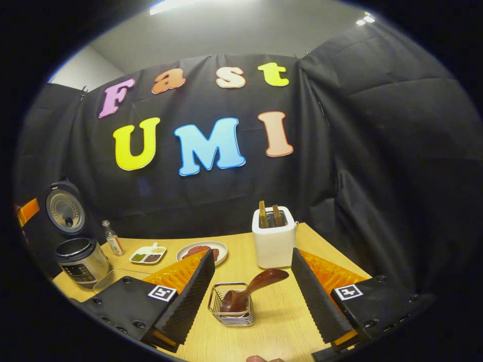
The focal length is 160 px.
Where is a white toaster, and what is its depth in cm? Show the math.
Pixel: (274, 240)
Endpoints: (253, 238), (295, 235)
Apparent span = sqrt((295 - 253)**2 + (238 - 235)**2) = 42 px
Real span ~ 11.5 cm
Depth = focal length * real span / apparent span = 160 * 11.5 / 42 = 43.8 cm
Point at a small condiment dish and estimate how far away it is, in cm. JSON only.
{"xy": [147, 254], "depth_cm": 52.6}
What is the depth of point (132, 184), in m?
0.716
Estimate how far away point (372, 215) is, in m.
0.632
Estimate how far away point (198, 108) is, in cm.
78.8
